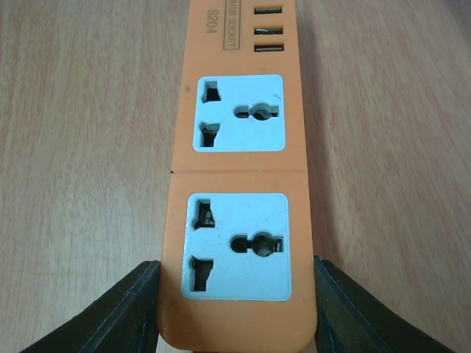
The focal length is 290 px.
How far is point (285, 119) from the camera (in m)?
0.107
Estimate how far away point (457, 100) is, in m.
0.140
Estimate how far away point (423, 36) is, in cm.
15.6
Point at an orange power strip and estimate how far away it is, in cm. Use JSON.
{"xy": [238, 290], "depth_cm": 8.5}
